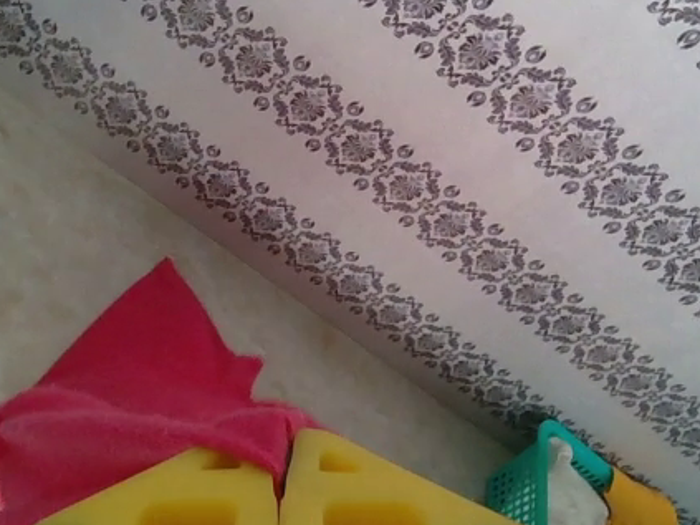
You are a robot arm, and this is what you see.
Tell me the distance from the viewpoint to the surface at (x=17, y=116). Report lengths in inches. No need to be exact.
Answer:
About 23 inches from the camera.
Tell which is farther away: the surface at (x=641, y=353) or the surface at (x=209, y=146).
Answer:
I think the surface at (x=641, y=353).
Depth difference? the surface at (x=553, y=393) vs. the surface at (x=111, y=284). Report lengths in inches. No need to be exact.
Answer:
I'd say 8 inches.
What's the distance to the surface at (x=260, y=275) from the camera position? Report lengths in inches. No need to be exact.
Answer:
Roughly 28 inches from the viewpoint.
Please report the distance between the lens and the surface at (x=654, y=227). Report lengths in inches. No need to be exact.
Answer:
23 inches, roughly.
